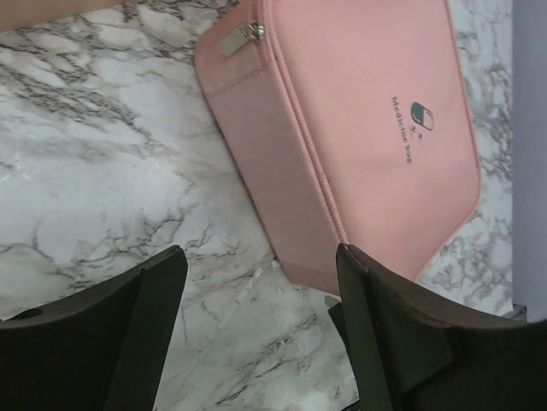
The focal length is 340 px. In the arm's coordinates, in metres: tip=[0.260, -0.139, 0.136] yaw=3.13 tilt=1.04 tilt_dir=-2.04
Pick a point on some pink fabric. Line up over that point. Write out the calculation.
Pink fabric: pixel (312, 103)
Where the gripper would land: (164, 236)
Offset right in the picture ≈ 0.060 m
Offset up in the picture ≈ 0.086 m
Picture right, in the arm's axes = (cos(yaw), sin(yaw)) = (cos(3.13), sin(3.13)) = (-1.000, 0.012)
Picture up, in the arm's axes = (-sin(yaw), cos(yaw)) = (-0.012, -1.000)
Move = offset right × picture right + offset up × picture up = 0.060 × (-1.000, 0.012) + 0.086 × (-0.012, -1.000) = (-0.061, -0.085) m
Goal = tip + move = (0.260, -0.139) + (-0.061, -0.085) = (0.199, -0.224) m
Length of the move = √((-0.061)² + (-0.085)²) = 0.105 m
Lined up before moving (within 0.02 m)? 0.105 ≥ 0.02, so no
